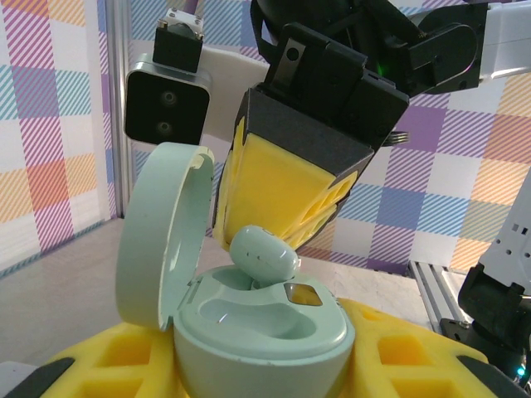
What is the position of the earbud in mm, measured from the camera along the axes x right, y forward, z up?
(1, 85, -14)

